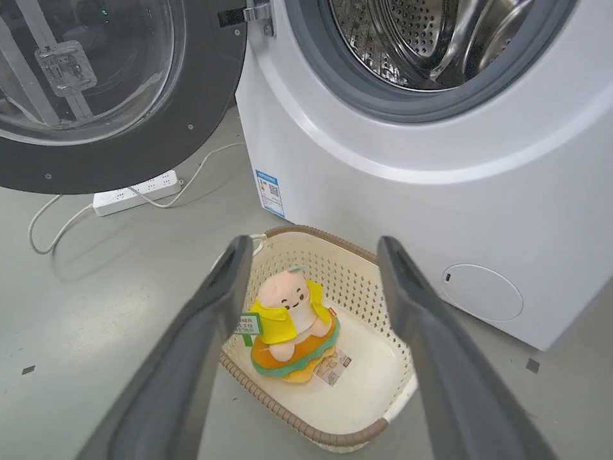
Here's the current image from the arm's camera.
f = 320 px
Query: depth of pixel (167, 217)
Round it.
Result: I'd estimate 84 centimetres.
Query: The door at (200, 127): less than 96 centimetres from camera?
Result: Yep
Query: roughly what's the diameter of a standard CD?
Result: 12 cm
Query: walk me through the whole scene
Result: A white front-load washing machine stands on a grey floor with its round door swung open to the left. In front of it is a cream basket with a brown rim, holding a plush toy in a yellow jacket sitting on a burger-like cushion. A white power strip with cables lies on the floor under the door, and two dark gripper fingers reach in from the bottom.
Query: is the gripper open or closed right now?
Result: Open, nothing held
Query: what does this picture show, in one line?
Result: A gripper's view of a plush toy in a basket on the floor in front of an open washing machine.
